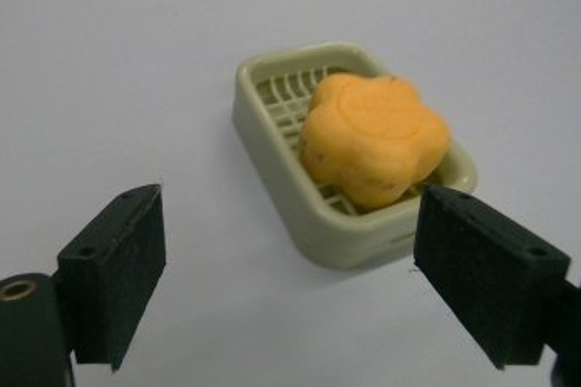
- In this image, is the yellow flower-shaped soap bar narrower than 10 centimetres? Write 1 for yes and 0 for no.
- 1
- Say the depth of the pale green soap dish. No need to be exact. Spell it out.
- fifteen centimetres
- Guess how far the yellow flower-shaped soap bar is from the lens. No need to be exact. Spell it out.
- fifteen centimetres
- Please give distance of the pale green soap dish at pixel x=344, y=237 from the yellow flower-shaped soap bar at pixel x=375, y=138. No need to be exact. Spell it out.
- four centimetres
